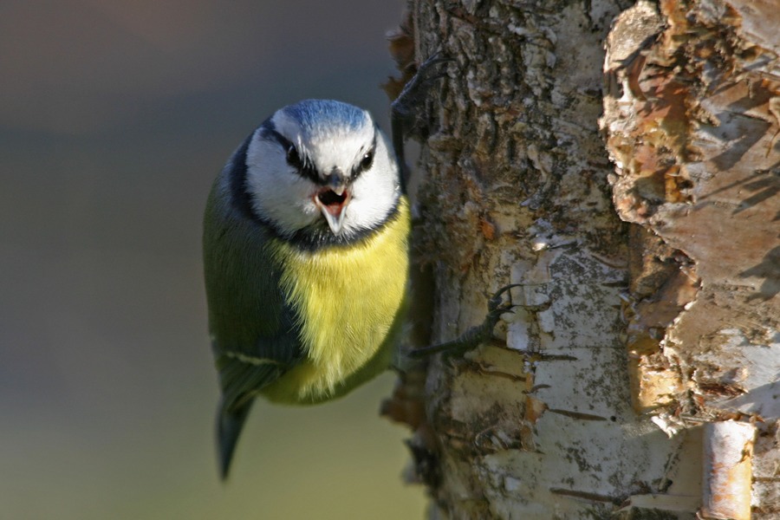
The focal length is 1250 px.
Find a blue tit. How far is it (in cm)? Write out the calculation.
Pixel: (304, 261)
Edge pixels: (224, 477), (335, 102)
Apparent span = √((335 - 224)² + (477 - 102)²) = 391 px
Real span ≈ 9.5 cm
Distance = focal length · real span / apparent span = 1250 · 9.5 / 391 = 30.4 cm
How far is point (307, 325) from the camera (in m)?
0.306
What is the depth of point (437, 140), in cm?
27.2
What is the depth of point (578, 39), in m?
0.238
